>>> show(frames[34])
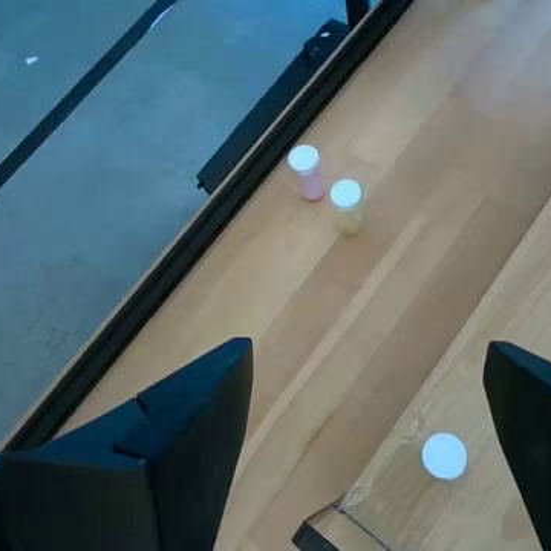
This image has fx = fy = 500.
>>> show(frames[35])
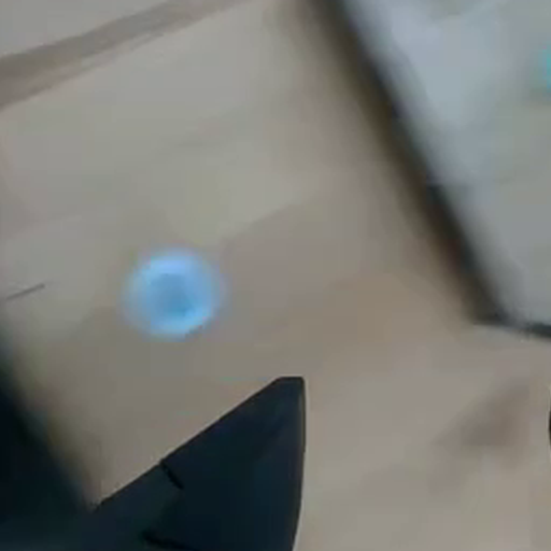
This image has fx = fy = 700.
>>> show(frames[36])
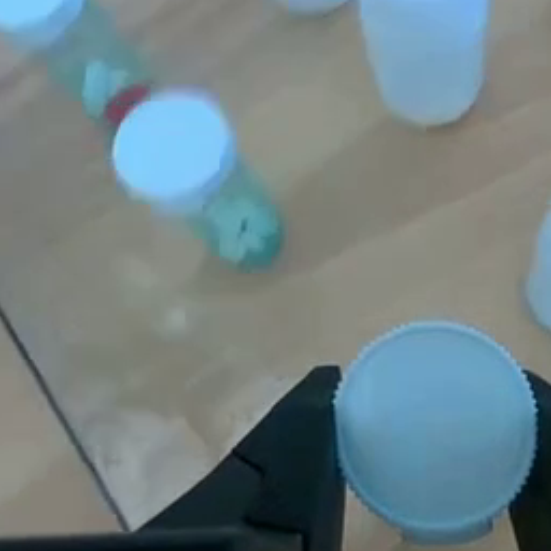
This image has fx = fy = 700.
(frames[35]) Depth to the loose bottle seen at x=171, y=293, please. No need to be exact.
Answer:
32 centimeters.
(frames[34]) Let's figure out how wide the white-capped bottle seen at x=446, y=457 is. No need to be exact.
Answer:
3 centimeters.
